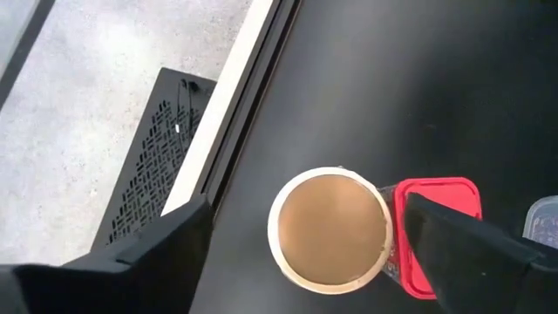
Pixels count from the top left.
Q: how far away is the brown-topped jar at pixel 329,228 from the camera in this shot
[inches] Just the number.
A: 4.6
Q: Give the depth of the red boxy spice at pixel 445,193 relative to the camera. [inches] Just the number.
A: 6.3
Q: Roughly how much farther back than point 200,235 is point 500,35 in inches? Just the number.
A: 6.8
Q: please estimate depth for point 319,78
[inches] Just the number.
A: 10.7
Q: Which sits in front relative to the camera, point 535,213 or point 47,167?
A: point 535,213
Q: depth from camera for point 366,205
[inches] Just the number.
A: 4.6
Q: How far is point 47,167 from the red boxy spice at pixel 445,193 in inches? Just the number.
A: 55.1
